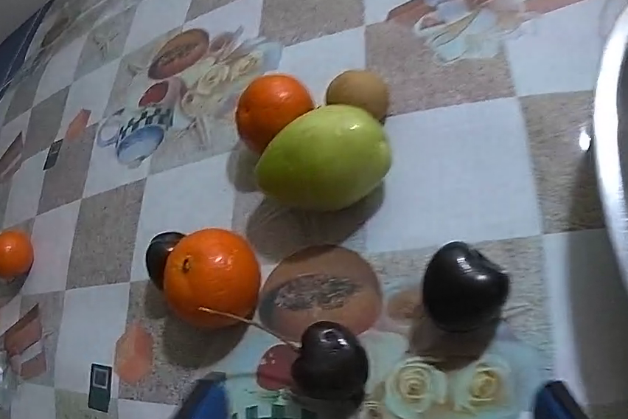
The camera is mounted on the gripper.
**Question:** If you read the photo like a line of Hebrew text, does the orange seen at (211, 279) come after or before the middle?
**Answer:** after

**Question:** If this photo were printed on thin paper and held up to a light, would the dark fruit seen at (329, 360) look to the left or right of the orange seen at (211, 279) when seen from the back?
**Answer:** left

